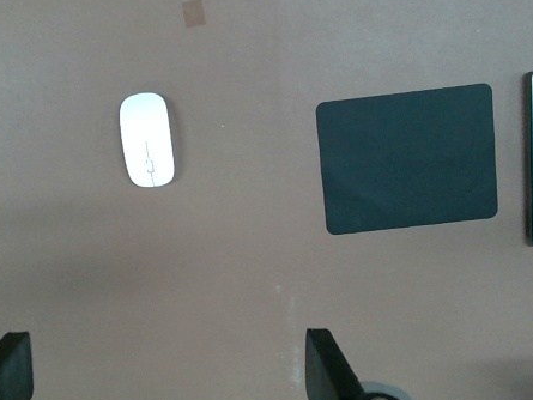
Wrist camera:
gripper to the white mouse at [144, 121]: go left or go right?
left
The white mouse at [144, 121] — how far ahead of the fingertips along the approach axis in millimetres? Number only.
397
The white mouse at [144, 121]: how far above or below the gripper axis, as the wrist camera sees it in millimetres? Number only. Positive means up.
+77
